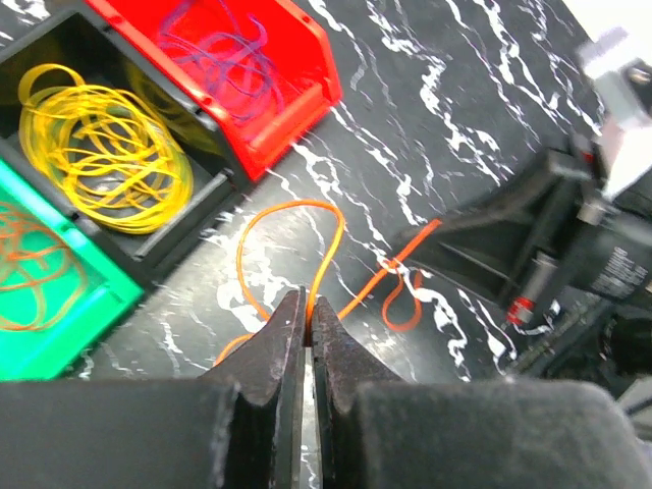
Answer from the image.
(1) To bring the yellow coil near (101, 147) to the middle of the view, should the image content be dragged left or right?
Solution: right
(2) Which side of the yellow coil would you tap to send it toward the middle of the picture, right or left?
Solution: left
